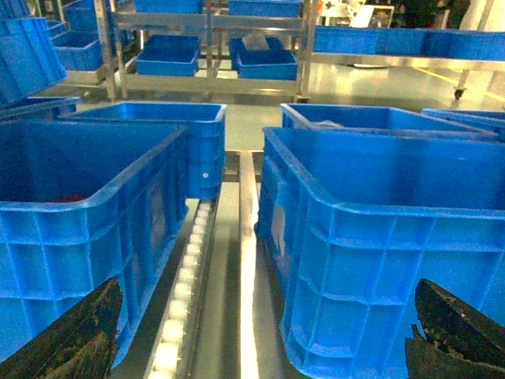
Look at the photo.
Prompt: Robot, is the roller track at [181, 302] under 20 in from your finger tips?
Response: yes

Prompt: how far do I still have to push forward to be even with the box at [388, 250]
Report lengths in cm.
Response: Estimated 12.5 cm.

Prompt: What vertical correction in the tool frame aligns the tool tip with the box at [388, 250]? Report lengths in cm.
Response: The TCP, moving up or down in the tool frame to center on the box at [388, 250], needs to go 7.8 cm down.

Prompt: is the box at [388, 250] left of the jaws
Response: no

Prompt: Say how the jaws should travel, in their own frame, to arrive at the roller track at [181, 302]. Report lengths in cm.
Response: It's 7.8 cm left, 23.5 cm down and 23.2 cm forward.

